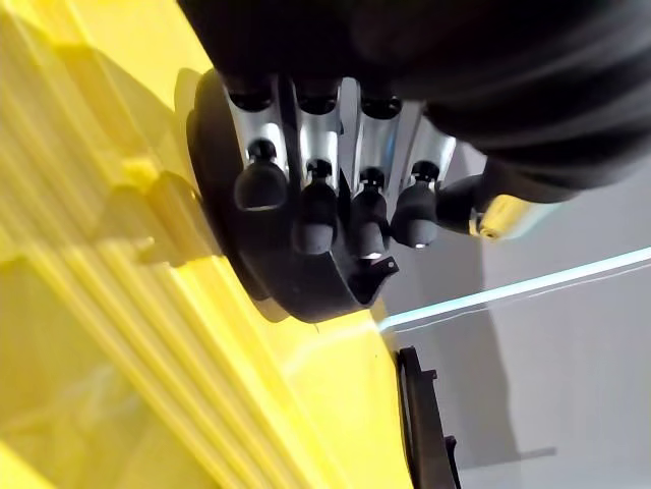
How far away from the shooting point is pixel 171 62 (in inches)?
5.42

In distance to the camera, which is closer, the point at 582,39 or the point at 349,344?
the point at 582,39

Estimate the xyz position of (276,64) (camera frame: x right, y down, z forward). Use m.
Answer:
(-0.012, -0.040, 0.063)

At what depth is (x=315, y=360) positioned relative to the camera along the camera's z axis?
19.9 centimetres

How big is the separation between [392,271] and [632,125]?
10.2 cm

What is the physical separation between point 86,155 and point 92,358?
0.232 feet

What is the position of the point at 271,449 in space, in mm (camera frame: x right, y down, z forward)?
(-29, 86, 149)

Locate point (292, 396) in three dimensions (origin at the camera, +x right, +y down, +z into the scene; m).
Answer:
(-0.021, 0.066, 0.159)

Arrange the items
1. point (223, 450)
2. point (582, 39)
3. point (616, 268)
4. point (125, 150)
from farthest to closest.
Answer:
point (616, 268) → point (223, 450) → point (125, 150) → point (582, 39)

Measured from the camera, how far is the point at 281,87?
8.8cm

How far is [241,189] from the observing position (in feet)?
0.314

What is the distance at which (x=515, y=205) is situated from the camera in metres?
0.083

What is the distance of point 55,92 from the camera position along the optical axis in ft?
0.311

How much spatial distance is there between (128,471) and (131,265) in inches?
3.06

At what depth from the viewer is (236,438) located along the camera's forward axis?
145 mm

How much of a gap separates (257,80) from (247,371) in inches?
4.33

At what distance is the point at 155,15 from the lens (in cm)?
13.9

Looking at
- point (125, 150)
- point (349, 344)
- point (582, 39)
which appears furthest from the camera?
point (349, 344)

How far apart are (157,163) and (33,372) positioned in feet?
0.254

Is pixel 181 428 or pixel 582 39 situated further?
pixel 181 428

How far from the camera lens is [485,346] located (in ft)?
3.268

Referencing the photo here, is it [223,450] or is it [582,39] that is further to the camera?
[223,450]
